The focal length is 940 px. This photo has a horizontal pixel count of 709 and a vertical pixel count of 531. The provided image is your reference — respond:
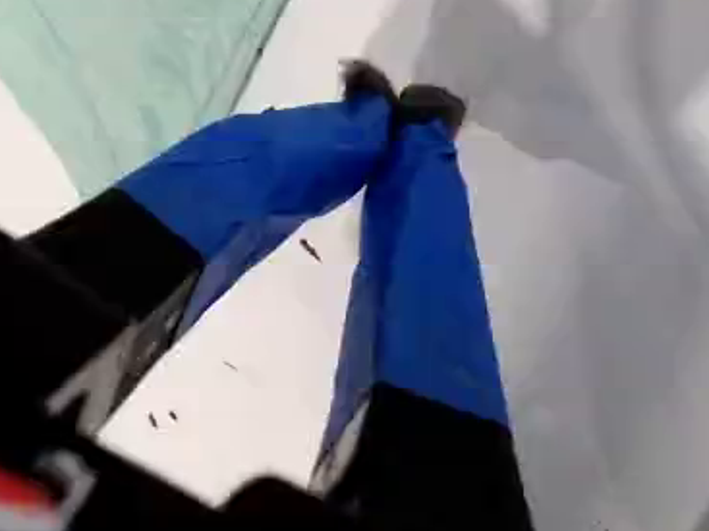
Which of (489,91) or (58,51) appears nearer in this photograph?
(489,91)

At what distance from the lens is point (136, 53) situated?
0.22m

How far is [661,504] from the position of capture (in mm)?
166

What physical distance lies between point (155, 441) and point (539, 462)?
4.87 inches

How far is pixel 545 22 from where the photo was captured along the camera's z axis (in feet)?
0.48

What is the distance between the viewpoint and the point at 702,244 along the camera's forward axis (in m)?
0.14

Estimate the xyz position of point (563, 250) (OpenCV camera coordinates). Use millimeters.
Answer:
(36, -3, 160)

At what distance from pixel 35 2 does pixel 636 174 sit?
163mm

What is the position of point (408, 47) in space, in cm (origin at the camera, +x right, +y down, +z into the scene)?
(1.0, -3.9, 16.7)

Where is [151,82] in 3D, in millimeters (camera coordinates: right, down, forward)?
(-47, -43, 219)

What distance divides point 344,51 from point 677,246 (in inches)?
2.78

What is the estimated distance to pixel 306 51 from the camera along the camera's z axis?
0.18m

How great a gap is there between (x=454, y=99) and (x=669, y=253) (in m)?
0.04

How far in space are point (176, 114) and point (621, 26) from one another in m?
0.11

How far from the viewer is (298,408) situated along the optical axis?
219 millimetres

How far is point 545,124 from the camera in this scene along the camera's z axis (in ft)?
0.51

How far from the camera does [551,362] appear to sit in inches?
6.70

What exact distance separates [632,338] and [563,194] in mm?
27

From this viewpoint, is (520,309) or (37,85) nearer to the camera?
(520,309)

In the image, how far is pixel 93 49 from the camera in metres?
0.23

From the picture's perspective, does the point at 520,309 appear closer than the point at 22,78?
Yes
